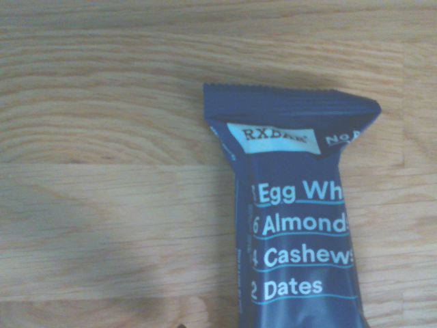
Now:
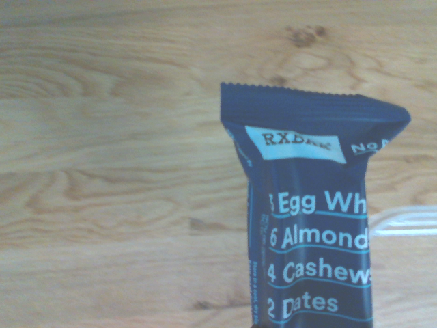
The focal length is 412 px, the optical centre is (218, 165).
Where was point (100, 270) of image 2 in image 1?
out of view
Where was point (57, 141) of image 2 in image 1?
[190, 245]
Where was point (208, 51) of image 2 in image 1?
out of view
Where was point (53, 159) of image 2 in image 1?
[183, 276]
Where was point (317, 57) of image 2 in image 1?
out of view
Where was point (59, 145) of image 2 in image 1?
[193, 251]
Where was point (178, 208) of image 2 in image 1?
out of view
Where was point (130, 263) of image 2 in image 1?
out of view
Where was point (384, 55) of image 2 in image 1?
out of view
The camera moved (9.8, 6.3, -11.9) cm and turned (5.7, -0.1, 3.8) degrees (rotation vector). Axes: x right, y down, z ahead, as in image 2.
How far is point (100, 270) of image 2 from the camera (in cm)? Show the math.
Same point in image 1: out of view, so can't triangulate
Depth by eye: about 27.0 cm
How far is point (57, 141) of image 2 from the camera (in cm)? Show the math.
Same point in image 1: (190, 245)
Lens distortion: small
Corrected for the turn = (190, 245) rotated by (-5.7, 0.1, -3.8) degrees = (197, 290)
Parallax in y = 290 - 141 = 149 px
Pixels from centre = 290 - 165 = 125 px
Depth = (focal length * move down - pixels from centre * move ahead) / parallax = (412 * 6.3 - 125 * (-11.9)) / 149 = (2595.6 - (-1487.5)) / 149 = 4083.1 / 149 = 27.4 cm
